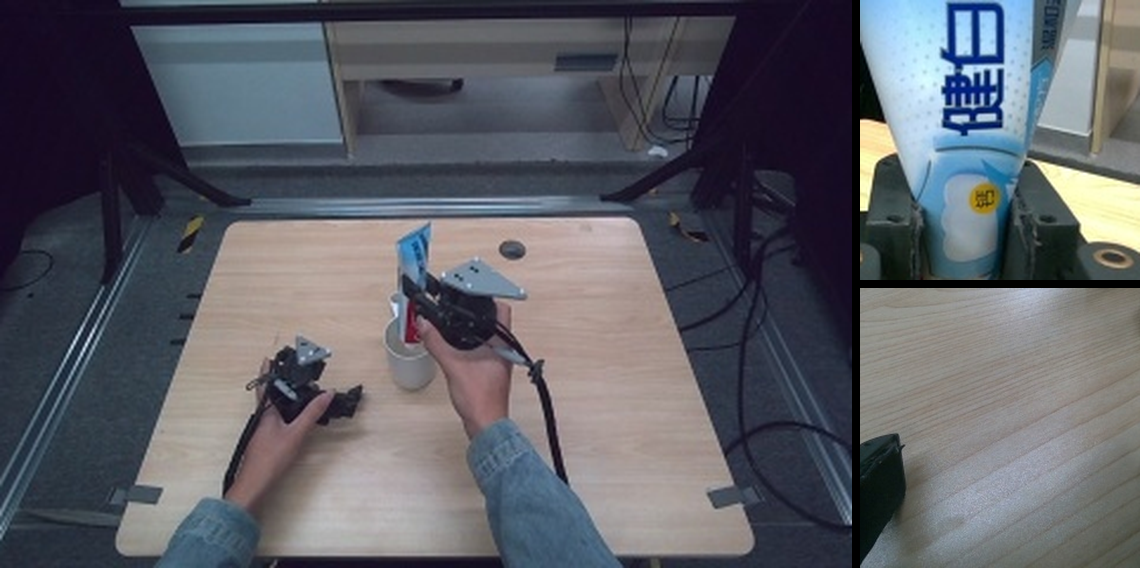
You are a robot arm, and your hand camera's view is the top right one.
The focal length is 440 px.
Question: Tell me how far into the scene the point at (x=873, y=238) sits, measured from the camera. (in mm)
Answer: Approx. 72 mm

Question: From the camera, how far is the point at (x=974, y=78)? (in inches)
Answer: Approx. 2.9 in

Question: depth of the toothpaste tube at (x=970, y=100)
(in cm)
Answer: Approx. 7.5 cm

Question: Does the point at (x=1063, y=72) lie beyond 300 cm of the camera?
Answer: No

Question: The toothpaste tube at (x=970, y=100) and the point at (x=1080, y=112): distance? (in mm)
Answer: Approx. 1580 mm

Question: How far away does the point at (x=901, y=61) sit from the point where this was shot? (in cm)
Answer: Approx. 7.3 cm

